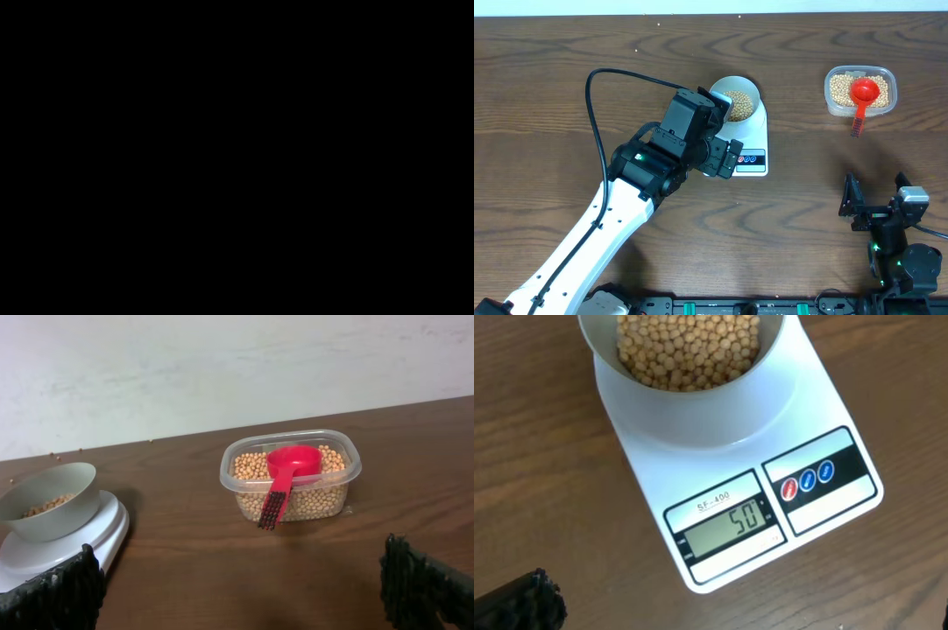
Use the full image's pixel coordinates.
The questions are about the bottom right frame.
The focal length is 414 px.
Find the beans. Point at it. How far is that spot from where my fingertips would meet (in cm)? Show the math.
Where the fingertips would meet: pixel (752, 602), depth ≈ 9.5 cm
Beans: pixel (686, 331), depth ≈ 26.9 cm
Ahead = object depth - fingertip depth = 26.9 - 9.5 = 17.4 cm
Right of the fingertips ≈ -4.5 cm
Down from the fingertips ≈ -11.6 cm
Straight-line distance = √(ahead² + right² + down²) = √(17.4² + (-4.5)² + (-11.6)²) = 21.4 cm
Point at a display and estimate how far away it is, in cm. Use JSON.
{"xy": [732, 520], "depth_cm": 27.8}
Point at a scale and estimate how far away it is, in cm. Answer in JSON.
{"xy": [652, 450], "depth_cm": 27.7}
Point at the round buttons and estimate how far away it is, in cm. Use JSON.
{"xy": [807, 482], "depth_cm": 28.8}
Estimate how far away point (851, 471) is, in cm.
29.2
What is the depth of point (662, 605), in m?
0.282
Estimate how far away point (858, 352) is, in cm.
33.0
